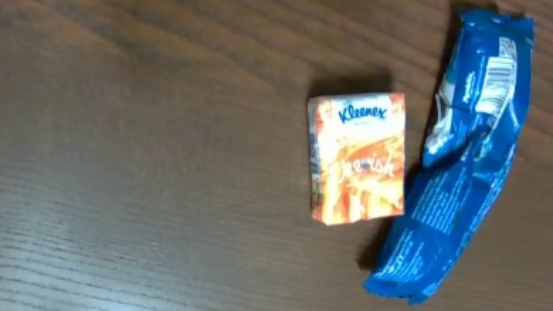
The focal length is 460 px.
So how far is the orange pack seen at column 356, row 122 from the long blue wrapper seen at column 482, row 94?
roughly 0.081 meters
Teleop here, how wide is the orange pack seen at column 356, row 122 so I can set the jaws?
roughly 0.055 meters
